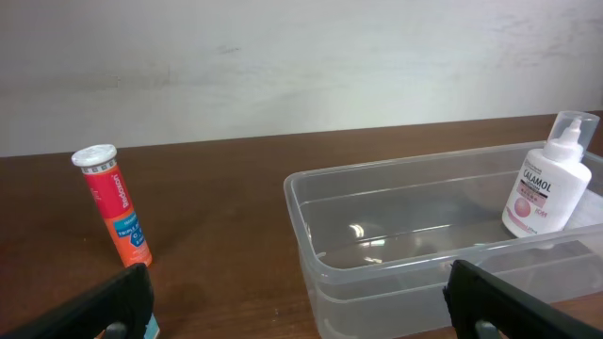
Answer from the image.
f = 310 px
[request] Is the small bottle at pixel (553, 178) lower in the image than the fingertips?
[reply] No.
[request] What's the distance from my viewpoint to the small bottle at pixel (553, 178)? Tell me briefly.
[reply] I'd estimate 0.303 meters.
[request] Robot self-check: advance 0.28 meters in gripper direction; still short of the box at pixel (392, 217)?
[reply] no
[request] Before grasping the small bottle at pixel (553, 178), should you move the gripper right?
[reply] yes
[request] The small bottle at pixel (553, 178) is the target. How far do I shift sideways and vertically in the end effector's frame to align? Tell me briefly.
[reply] It's 0.251 meters right and 0.069 meters down.
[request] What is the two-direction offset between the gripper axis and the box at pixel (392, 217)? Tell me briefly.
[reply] It's 0.100 meters right and 0.127 meters down.
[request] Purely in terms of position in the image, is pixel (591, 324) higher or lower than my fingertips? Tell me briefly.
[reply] In the image, pixel (591, 324) appears lower than the fingertips.
